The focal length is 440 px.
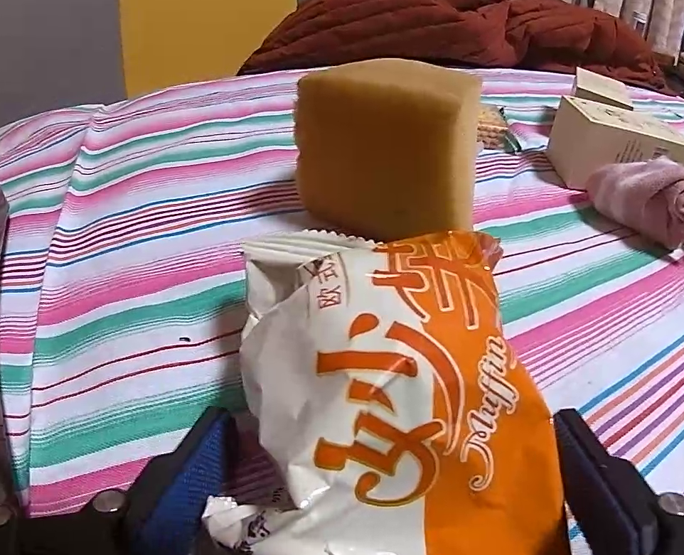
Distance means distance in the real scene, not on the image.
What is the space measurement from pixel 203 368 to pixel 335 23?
0.42 metres

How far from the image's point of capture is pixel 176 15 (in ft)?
2.37

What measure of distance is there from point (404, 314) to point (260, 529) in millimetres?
54

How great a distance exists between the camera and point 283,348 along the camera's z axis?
9.2 centimetres

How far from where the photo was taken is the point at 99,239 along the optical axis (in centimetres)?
18.8

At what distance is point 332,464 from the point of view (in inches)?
3.07

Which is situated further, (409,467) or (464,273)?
(464,273)

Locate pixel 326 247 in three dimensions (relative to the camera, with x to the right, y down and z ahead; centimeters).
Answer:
(-0.4, -0.8, 11.3)

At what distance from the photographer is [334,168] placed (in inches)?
6.97

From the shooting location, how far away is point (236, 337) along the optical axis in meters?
0.15

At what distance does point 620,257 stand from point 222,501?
0.678ft

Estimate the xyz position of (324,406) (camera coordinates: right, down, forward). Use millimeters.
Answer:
(-4, 25, 82)

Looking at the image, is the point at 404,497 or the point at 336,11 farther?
the point at 336,11

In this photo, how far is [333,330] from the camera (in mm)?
88

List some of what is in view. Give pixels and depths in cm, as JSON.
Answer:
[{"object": "muffin packet", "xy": [399, 431], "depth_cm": 7.8}]

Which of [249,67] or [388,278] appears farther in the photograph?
[249,67]

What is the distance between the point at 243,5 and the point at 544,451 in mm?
931

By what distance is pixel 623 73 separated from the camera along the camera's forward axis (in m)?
0.54
